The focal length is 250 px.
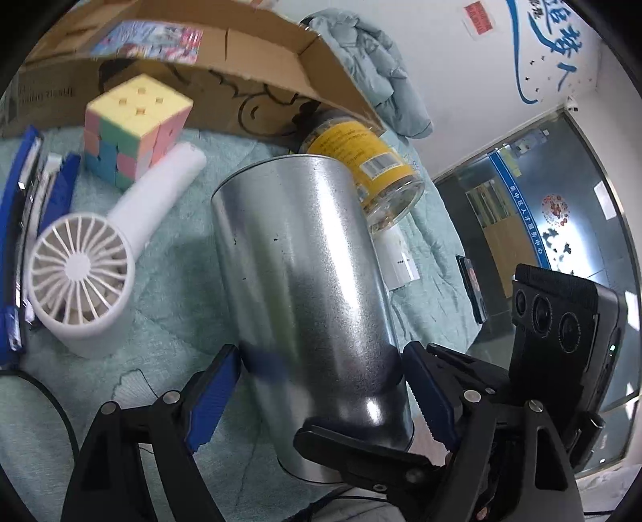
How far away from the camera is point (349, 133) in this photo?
190 millimetres

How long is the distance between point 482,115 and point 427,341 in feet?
6.703

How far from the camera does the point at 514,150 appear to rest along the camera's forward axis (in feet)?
5.258

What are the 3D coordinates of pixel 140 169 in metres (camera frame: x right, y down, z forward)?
(-0.117, -0.070, 0.117)

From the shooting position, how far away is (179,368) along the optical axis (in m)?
0.120

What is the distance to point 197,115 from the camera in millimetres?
165

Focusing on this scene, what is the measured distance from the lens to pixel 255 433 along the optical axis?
13.3cm

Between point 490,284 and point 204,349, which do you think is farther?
point 490,284

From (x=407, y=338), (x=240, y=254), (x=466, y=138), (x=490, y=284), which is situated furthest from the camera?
(x=490, y=284)

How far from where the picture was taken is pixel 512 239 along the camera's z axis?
5.905ft

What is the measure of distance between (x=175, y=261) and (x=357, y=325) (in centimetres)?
12.0

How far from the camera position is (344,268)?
0.343ft

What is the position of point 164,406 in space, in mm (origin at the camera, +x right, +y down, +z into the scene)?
(-55, 45, 65)

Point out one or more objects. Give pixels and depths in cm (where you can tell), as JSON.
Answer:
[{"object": "metal can", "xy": [305, 289], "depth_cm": 9.9}, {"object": "pastel puzzle cube", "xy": [133, 129], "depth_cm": 9.1}, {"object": "small white fan", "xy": [86, 277]}, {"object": "green quilt", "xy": [173, 289], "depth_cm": 13.4}, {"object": "colourful booklet", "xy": [149, 42]}, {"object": "open cardboard box", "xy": [249, 52]}]

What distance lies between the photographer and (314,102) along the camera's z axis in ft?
0.643

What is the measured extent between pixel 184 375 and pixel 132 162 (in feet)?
0.439

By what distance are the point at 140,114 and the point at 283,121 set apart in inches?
5.92

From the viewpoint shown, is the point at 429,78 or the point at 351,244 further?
the point at 429,78
